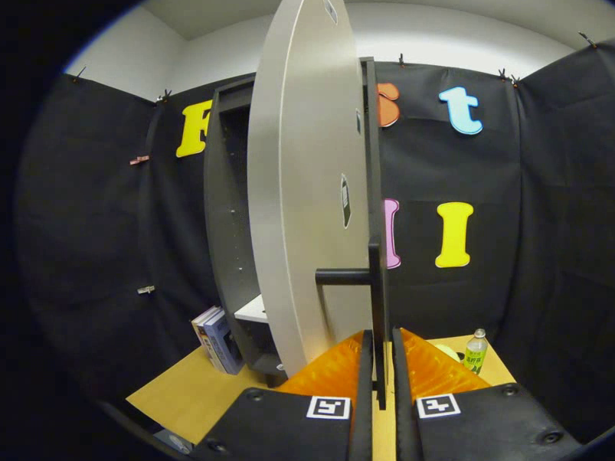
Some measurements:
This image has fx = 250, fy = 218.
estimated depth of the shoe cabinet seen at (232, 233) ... 60.3 centimeters
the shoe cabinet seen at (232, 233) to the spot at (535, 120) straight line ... 128.1 centimeters
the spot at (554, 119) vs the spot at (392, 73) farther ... the spot at (392, 73)
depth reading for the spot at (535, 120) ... 65.3 centimeters
